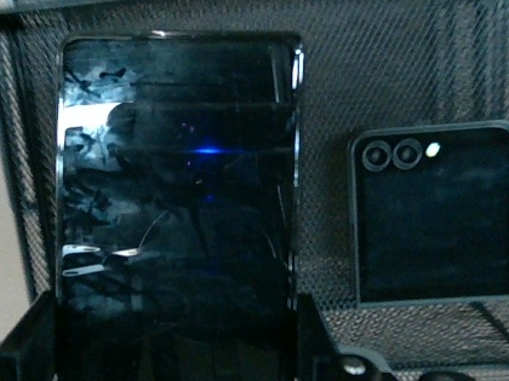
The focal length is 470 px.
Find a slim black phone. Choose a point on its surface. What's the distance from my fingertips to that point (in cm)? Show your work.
Where the fingertips would meet: at (181, 311), depth ~ 16.4 cm
Slim black phone: at (432, 188), depth ~ 20.6 cm
Ahead = object depth - fingertip depth = 20.6 - 16.4 = 4.2 cm
Right of the fingertips ~ 10.8 cm
Down from the fingertips ~ -3.9 cm
Total distance = sqrt(ahead**2 + right**2 + down**2) = sqrt(4.2**2 + 10.8**2 + (-3.9)**2) = 12.2 cm
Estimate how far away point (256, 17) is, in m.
0.211
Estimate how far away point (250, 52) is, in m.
0.134
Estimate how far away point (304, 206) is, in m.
0.234
